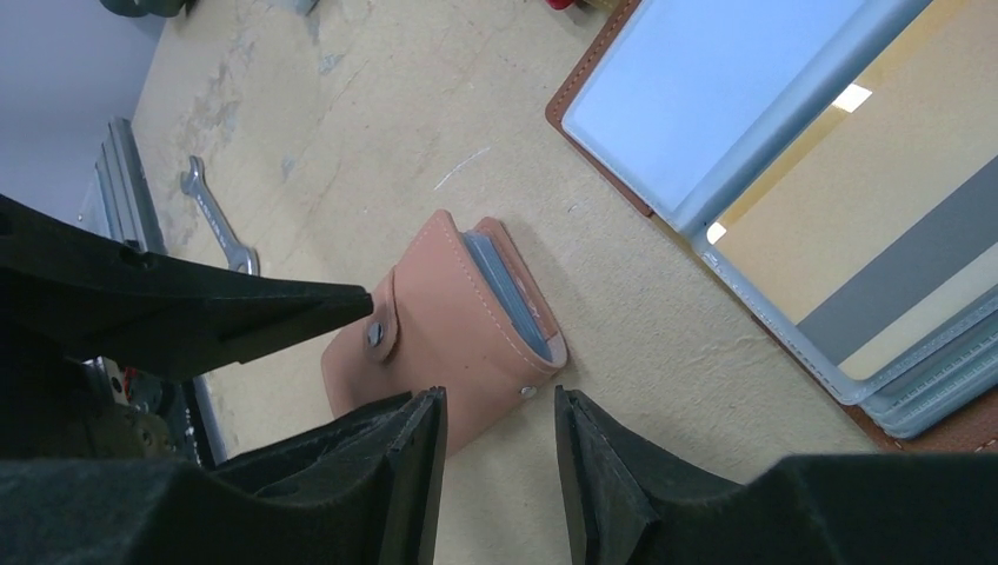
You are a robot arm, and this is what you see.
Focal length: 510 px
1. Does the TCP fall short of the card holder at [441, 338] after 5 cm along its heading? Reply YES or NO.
NO
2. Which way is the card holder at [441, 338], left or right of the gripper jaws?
Left.
